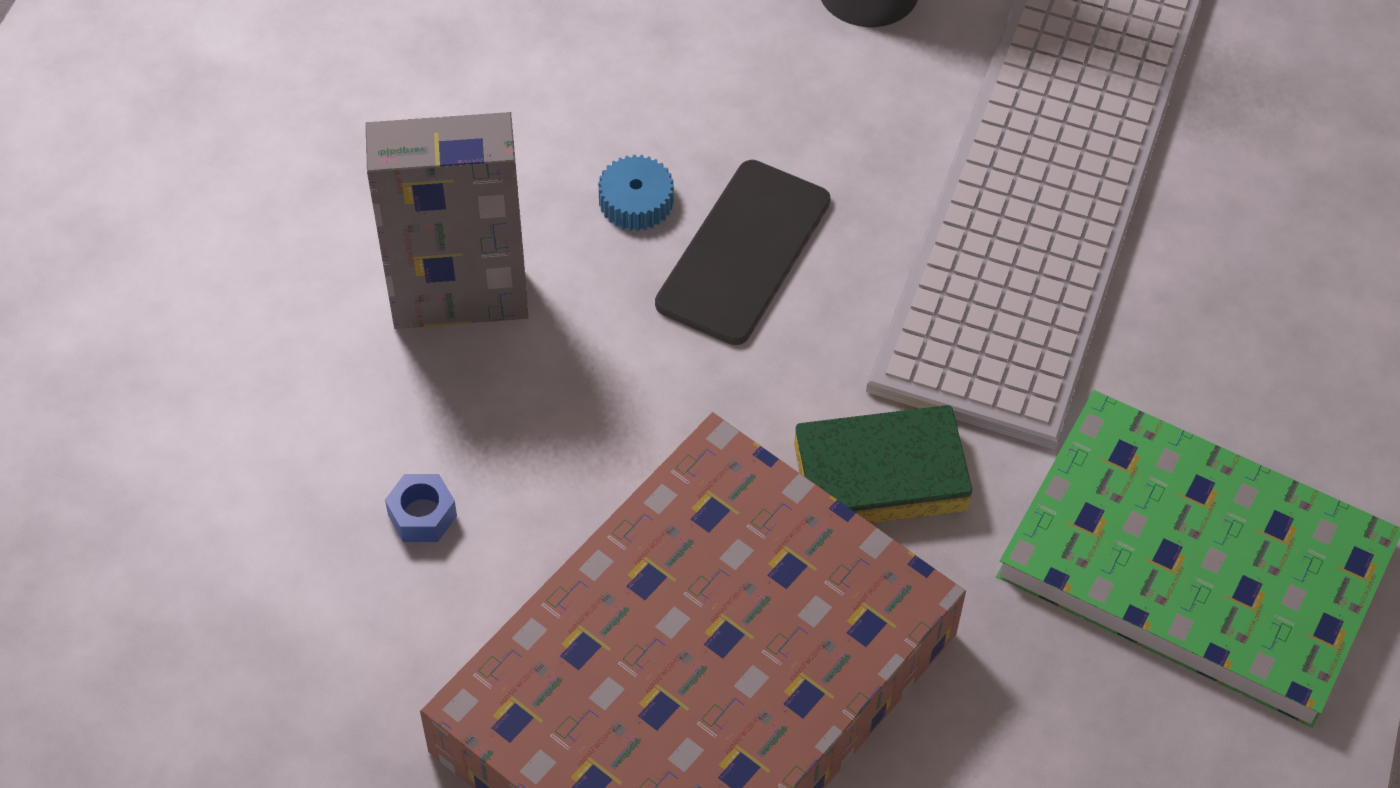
How far from the camera would you say the nut at (418, 491) is? Roughly is fine. Spell it out.

Five feet.

How much distance separates the camera from the spot at pixel (1310, 248)? Roughly is fine. Spell it out.

Five feet.

Determine whether the gear at (636, 192) is positioned at a distance of less than 12 feet from the camera. Answer yes or no.

Yes.

